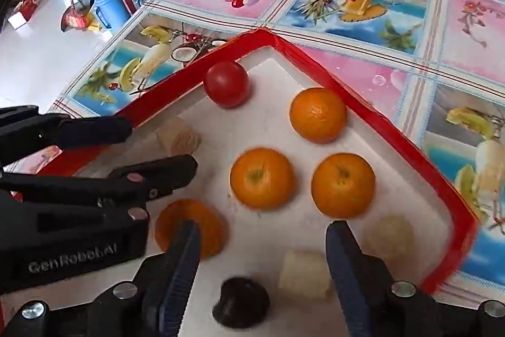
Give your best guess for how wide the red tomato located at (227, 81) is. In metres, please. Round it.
0.03 m.

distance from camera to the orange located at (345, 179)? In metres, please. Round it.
0.16 m.

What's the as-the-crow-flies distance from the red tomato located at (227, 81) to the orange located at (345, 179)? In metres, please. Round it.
0.11 m.

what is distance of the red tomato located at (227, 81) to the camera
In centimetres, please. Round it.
22 cm.

